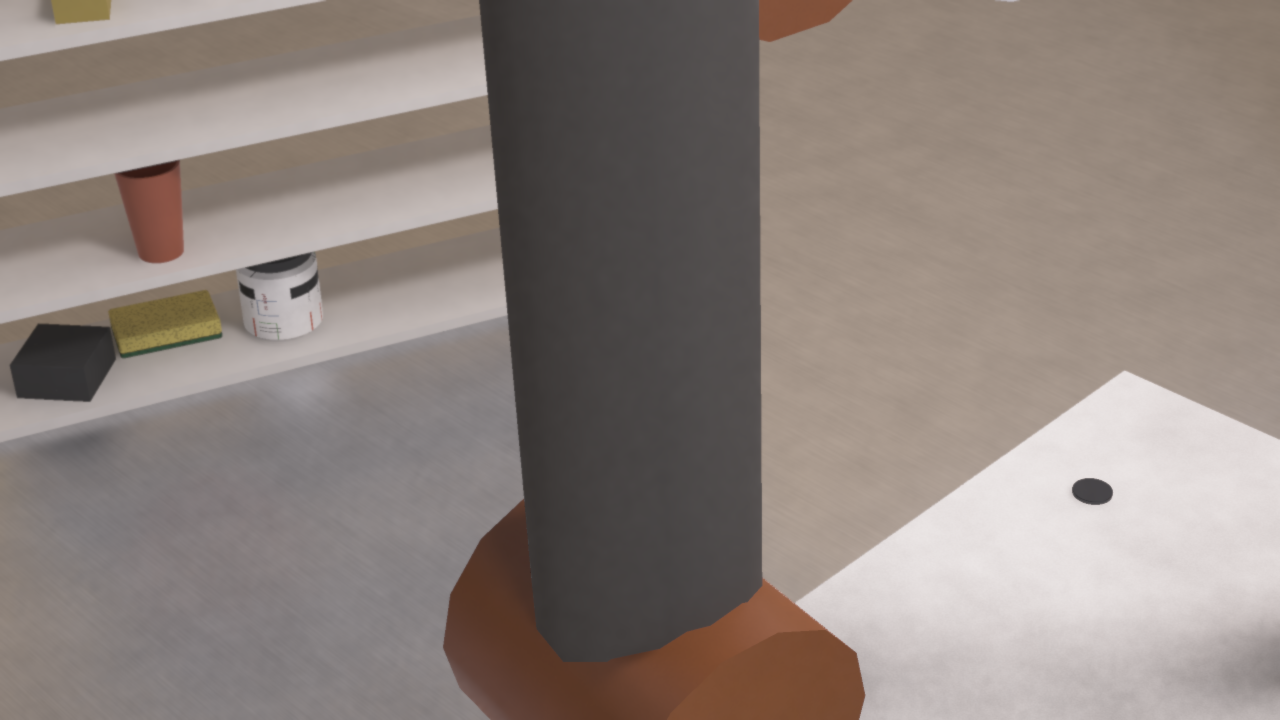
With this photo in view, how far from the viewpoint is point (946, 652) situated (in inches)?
32.19

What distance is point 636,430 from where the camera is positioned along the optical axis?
47.0 centimetres

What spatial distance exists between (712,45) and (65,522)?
5.513ft

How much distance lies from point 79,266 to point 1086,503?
1.447 meters

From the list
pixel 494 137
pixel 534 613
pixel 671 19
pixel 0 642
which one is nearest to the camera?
pixel 671 19

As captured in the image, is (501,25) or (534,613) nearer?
(501,25)

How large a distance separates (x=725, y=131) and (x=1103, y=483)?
1.707ft

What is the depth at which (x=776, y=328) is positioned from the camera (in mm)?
2262

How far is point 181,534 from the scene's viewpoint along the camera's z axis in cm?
196.2

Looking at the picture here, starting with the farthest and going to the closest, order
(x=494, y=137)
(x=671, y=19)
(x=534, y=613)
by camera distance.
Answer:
(x=534, y=613) → (x=494, y=137) → (x=671, y=19)

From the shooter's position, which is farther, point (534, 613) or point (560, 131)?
point (534, 613)

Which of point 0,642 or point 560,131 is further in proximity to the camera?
point 0,642

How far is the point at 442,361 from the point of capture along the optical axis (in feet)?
7.268

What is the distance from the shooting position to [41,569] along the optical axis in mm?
1919

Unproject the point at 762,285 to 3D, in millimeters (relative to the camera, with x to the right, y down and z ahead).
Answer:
(144, -88, 2341)

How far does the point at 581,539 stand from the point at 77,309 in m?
1.939

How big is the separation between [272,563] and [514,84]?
60.97 inches

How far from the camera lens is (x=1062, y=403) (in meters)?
2.127

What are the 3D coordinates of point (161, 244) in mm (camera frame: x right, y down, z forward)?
(-501, -121, 2088)

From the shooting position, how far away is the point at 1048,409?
2.118 m

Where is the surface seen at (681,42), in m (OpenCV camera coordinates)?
(0.009, -0.067, 0.418)

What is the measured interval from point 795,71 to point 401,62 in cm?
81.5

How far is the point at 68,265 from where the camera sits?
6.894 feet
